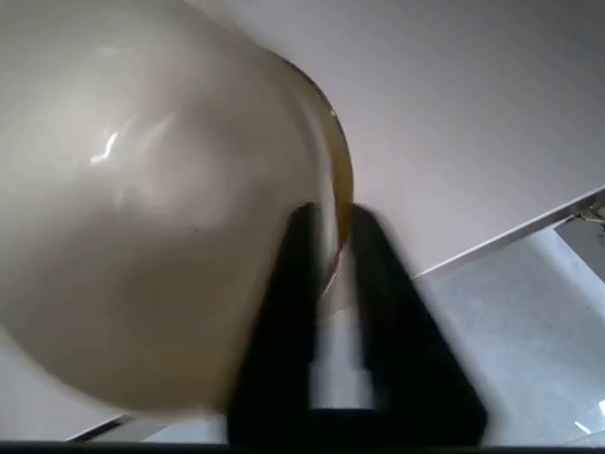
Input: Guess how far point (472,329) is from the lens. Use m. A rough figure will do.
Output: 0.54 metres
Input: How far back from the lens is point (377,98) in m? A rough figure will do.
Output: 0.21 metres
Input: Quick one: depth of point (561,242) in m? A rough figure will do.
Output: 0.52 metres
Input: Is it more than 0.85 metres from the camera to point (586,332)?
Output: no
Input: What's the distance from my viewpoint to point (513,428) in m? A rough figure will do.
Output: 0.51 metres
Input: Along the viewing direction, how far away is point (564,329) in m? A rough figure will do.
Output: 0.51 metres
Input: how far point (513,428) from point (377,98)
Use m. A rough figure will do.
Output: 0.49 metres
